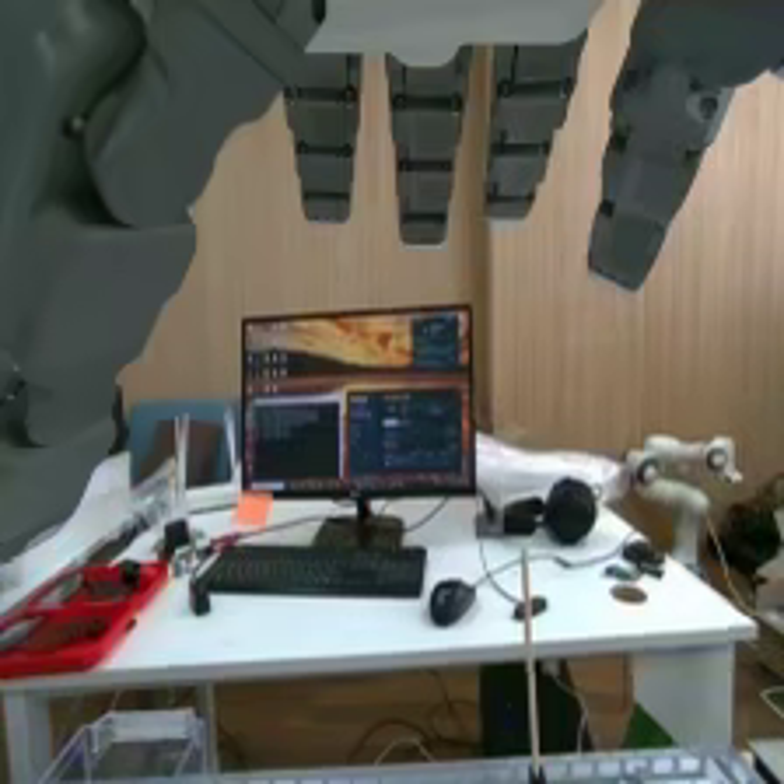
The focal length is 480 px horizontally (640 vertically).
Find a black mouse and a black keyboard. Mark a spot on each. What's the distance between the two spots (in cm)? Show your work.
Black mouse: pixel (449, 603), depth ≈ 77.0 cm
Black keyboard: pixel (316, 572), depth ≈ 91.2 cm
Gap in the image plane ≈ 23.7 cm
Depth gap = 91.2 − 77.0 = 14.2 cm
Distance = √(gap in the image plane² + depth gap²) = √(23.7² + 14.2²) = 27.6 cm
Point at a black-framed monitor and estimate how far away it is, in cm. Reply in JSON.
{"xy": [358, 495], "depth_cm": 105.4}
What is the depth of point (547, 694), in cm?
106.3
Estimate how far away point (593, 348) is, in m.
2.487
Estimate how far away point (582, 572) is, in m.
0.899
